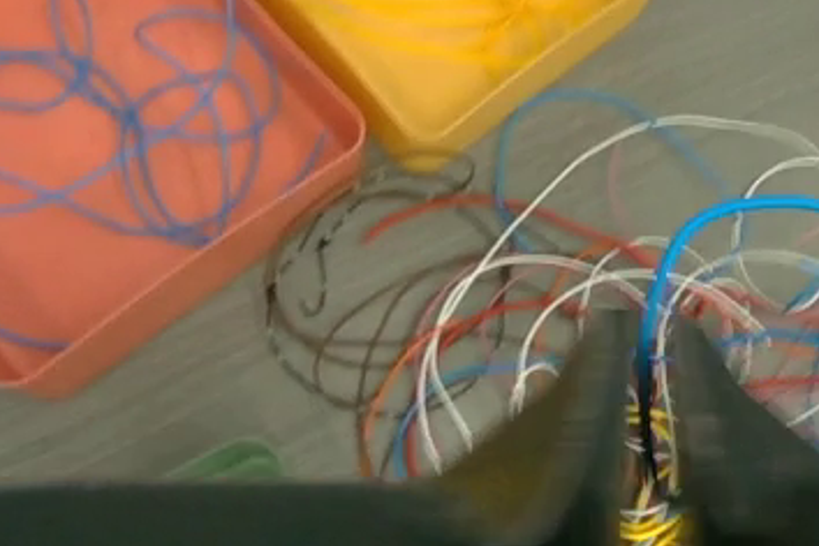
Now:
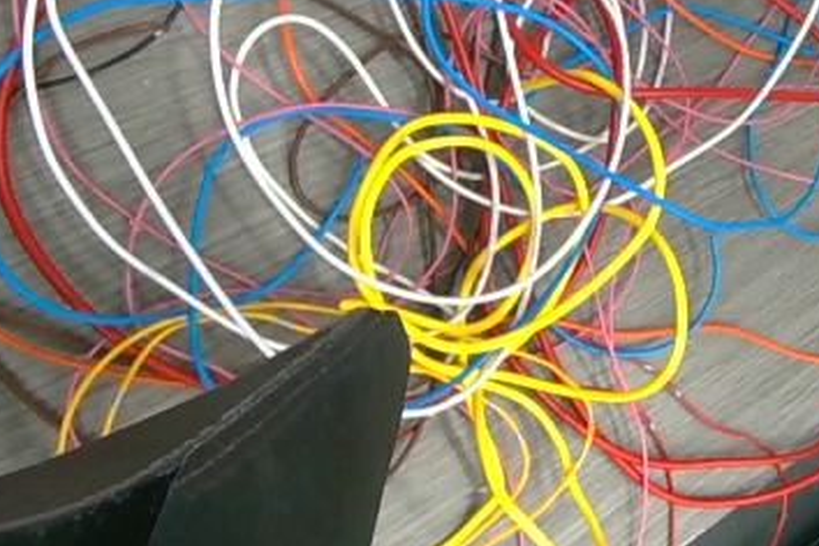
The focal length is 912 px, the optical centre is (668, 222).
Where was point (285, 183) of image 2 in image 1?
hidden
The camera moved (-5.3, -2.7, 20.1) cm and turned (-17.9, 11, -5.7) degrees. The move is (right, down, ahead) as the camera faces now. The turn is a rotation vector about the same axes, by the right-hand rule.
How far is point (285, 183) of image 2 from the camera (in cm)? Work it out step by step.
Match in image 1: hidden, so can't triangulate
Depth ≈ 24.6 cm
